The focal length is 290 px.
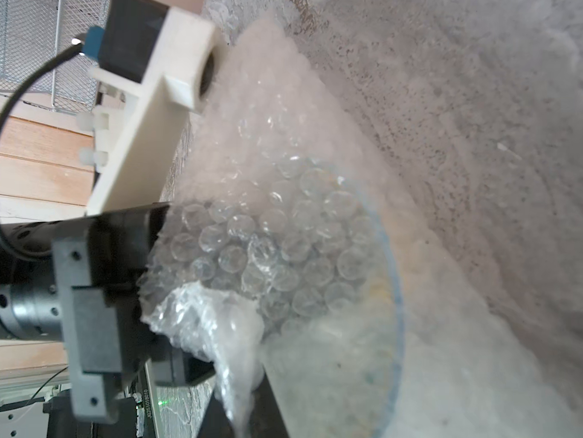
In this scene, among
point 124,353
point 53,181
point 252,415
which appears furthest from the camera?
point 53,181

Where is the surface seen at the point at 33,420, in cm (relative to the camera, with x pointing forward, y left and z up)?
(31.0, 32.0, -23.4)

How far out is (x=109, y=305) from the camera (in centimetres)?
8.8

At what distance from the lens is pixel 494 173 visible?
12.4cm

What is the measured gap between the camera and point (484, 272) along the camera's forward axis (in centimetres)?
12.4

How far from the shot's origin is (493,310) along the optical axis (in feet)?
0.40

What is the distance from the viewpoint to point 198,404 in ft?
0.98

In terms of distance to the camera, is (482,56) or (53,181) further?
(53,181)

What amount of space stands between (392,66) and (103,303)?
0.17m

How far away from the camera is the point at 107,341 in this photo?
0.293 feet

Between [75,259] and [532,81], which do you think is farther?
[532,81]

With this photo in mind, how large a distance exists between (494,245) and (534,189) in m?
0.02

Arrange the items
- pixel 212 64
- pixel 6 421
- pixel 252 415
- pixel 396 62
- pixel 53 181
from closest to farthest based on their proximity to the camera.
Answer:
pixel 252 415 → pixel 212 64 → pixel 396 62 → pixel 6 421 → pixel 53 181

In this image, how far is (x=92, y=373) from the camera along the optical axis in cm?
9.2

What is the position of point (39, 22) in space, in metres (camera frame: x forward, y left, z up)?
(0.334, 0.343, 0.251)

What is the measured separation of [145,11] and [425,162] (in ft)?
0.44

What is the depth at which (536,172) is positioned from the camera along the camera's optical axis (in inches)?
4.55

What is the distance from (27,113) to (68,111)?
0.272ft

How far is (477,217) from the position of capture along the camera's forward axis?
0.13m

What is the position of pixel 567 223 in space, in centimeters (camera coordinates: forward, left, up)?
(10.9, -8.7, -0.1)

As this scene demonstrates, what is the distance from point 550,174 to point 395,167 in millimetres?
56

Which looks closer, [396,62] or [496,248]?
[496,248]

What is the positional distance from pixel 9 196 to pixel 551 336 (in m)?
0.67
